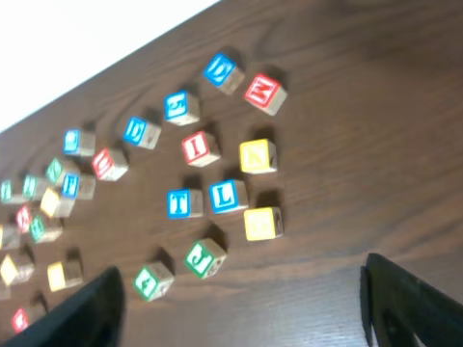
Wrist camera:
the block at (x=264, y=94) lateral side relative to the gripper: right
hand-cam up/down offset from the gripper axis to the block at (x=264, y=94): 0.01 m up
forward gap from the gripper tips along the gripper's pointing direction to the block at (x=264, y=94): 0.26 m
